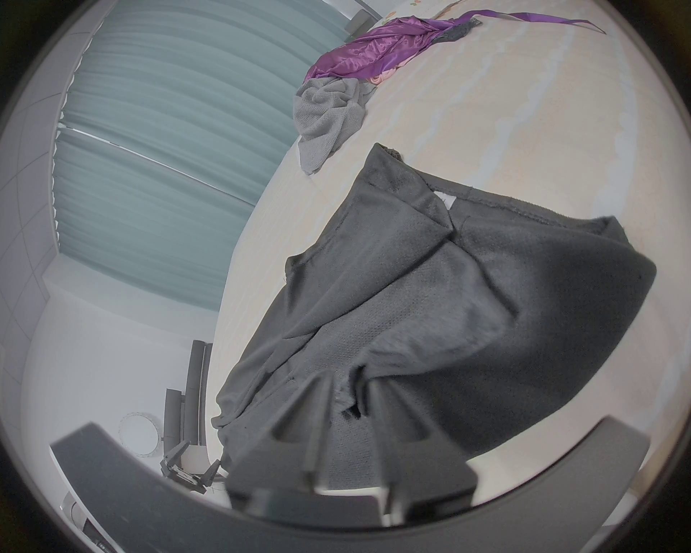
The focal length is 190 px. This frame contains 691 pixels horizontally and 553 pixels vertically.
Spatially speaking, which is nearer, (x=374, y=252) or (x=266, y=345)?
(x=374, y=252)

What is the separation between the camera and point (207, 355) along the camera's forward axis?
5.807 ft

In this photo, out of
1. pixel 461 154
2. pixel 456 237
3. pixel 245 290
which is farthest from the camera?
pixel 245 290

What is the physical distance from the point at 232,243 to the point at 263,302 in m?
1.703

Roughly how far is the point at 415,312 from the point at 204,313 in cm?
278.0

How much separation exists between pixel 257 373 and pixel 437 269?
0.256 m

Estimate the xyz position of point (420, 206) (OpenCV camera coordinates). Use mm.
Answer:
(46, -43, 106)

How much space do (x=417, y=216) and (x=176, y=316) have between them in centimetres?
274.6

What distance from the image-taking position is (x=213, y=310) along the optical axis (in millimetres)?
2193

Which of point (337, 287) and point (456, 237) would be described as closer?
point (456, 237)

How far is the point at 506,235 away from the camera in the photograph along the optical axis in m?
0.067

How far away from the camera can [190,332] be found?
1.795m

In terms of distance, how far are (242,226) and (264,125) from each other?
89.8cm

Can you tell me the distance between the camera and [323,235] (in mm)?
192

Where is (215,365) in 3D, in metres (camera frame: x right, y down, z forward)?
(-0.501, 0.341, 0.590)

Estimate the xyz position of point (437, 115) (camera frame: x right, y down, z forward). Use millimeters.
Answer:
(89, -155, 133)

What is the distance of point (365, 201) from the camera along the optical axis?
148 millimetres

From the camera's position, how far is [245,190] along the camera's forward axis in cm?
137.0

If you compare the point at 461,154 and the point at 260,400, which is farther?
the point at 260,400

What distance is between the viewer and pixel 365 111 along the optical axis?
0.265m

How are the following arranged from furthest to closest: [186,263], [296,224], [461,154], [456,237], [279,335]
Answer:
[186,263] > [296,224] > [279,335] > [461,154] > [456,237]

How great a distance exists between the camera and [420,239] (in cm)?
9.2

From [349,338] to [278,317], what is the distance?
0.138 meters
